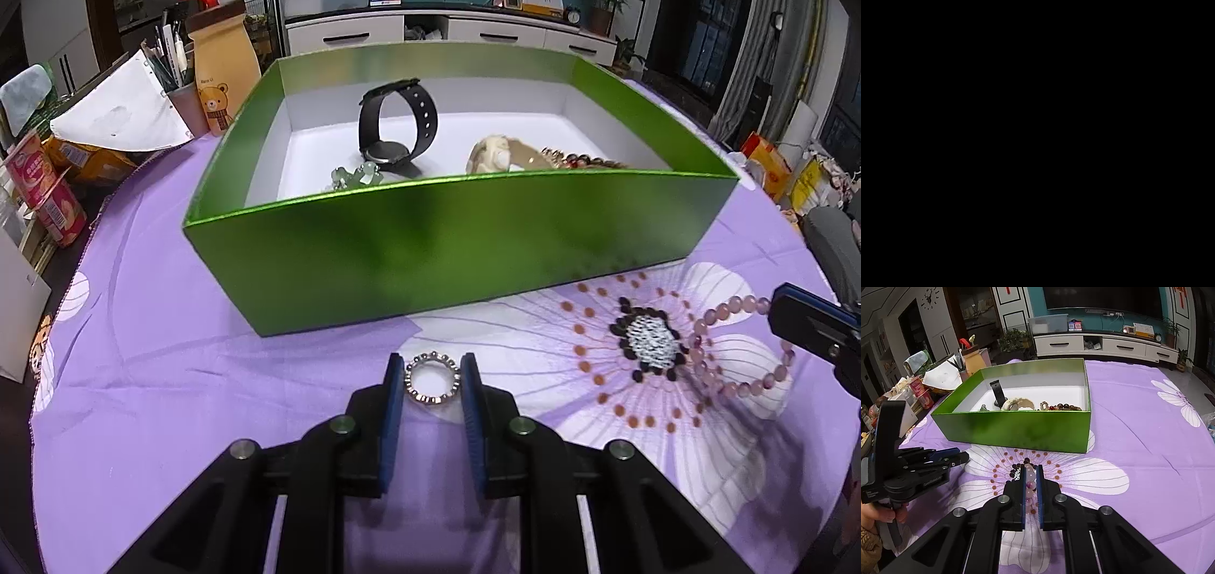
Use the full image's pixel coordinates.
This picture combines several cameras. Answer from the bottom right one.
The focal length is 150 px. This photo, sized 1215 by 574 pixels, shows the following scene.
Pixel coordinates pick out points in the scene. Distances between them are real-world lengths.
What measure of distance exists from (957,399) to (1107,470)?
0.326m

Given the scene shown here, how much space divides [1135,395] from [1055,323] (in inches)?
65.23

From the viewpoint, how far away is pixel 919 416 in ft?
1.357

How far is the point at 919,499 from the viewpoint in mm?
174

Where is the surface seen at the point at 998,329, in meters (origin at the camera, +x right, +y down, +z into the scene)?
(-1.024, -2.694, 3.172)

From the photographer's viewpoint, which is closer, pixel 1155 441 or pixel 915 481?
pixel 915 481

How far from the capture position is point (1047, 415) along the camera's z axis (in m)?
0.169

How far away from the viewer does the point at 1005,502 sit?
0.073m

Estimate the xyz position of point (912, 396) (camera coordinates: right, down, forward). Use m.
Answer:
(-0.540, -0.148, 0.455)

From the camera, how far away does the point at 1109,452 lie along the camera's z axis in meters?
0.198

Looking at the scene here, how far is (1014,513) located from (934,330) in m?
3.300

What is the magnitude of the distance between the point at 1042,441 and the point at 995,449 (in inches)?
3.34

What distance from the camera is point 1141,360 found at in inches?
55.99

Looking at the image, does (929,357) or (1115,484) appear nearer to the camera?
(1115,484)

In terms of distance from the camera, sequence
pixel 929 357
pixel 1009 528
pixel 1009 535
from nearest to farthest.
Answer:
pixel 1009 528 → pixel 1009 535 → pixel 929 357

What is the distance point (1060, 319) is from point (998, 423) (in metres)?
1.776

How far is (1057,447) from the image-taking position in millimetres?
208

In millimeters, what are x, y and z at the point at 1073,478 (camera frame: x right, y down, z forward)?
(46, 62, 180)

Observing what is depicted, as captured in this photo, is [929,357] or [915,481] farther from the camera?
[929,357]

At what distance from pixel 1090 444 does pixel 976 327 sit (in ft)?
11.774

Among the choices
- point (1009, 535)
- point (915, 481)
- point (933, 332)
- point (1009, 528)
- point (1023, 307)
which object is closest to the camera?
point (1009, 528)

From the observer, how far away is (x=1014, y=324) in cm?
171.9

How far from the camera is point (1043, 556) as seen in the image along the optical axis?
0.374 ft
